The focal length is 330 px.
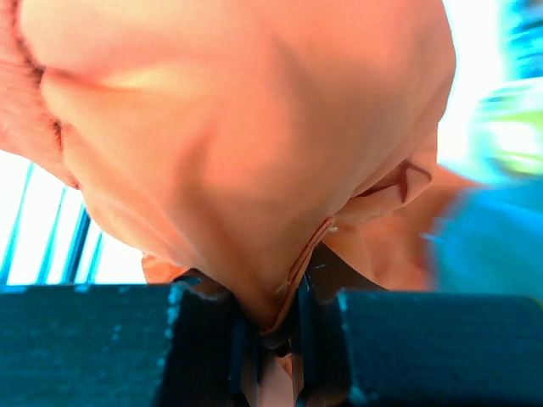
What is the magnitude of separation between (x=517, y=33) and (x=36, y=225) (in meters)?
0.482

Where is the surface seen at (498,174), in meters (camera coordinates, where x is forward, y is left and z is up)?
(0.337, -0.229, 0.033)

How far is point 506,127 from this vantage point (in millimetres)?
328

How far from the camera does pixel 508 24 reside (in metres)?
0.323

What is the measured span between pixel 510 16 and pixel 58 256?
0.480 m

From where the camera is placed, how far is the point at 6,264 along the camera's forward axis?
0.283 meters

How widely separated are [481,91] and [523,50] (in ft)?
0.169

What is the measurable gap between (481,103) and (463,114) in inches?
0.87

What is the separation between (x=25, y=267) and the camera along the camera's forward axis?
11.25 inches

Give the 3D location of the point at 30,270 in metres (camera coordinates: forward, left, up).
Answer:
(0.287, 0.215, -0.056)

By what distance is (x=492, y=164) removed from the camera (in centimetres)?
33.8

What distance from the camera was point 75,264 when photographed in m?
0.293

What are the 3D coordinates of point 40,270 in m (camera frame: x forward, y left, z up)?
(0.288, 0.207, -0.056)

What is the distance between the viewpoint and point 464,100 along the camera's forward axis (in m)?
0.334

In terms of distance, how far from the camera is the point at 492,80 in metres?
0.336

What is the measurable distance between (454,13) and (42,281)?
1.503 feet

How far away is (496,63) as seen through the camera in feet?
1.095

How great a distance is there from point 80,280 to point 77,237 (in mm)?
39
